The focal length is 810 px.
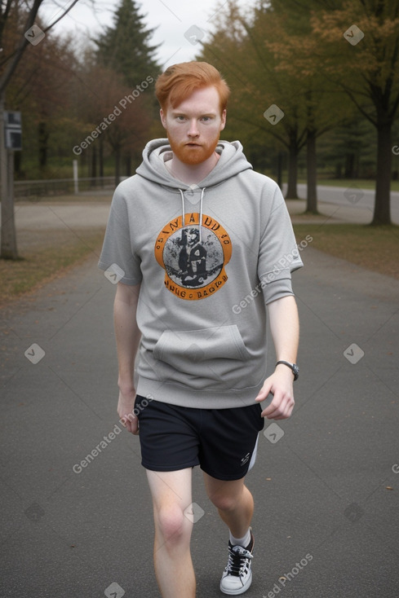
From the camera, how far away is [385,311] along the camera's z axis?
10.1m

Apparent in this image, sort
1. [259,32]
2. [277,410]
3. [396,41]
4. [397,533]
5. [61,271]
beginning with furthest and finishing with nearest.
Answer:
[259,32], [396,41], [61,271], [397,533], [277,410]

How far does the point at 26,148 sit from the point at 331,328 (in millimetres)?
49123

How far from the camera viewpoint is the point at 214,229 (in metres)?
2.81

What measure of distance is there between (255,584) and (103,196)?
4920 cm

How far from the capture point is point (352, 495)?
441cm

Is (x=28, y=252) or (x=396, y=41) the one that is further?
(x=396, y=41)

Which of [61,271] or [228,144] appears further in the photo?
[61,271]

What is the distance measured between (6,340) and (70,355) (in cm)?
104

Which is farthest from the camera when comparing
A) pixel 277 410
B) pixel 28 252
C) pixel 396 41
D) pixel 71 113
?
pixel 71 113

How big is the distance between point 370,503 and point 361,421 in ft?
4.91

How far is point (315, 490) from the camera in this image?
452 cm

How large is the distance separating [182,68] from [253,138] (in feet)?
114

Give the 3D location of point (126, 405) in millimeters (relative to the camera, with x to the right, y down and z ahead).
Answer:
(-275, 403, 3061)

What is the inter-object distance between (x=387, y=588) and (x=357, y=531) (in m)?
0.59

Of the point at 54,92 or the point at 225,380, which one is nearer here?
the point at 225,380

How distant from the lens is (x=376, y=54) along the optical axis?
71.8 feet

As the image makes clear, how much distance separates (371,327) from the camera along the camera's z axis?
9055 mm

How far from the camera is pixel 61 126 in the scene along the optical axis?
169 feet

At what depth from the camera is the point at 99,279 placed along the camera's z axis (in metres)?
13.9

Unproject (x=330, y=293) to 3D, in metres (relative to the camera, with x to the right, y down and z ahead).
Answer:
(1.91, -0.08, 11.74)

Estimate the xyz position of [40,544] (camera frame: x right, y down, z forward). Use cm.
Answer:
(-76, 117, 384)

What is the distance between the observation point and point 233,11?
29703 millimetres
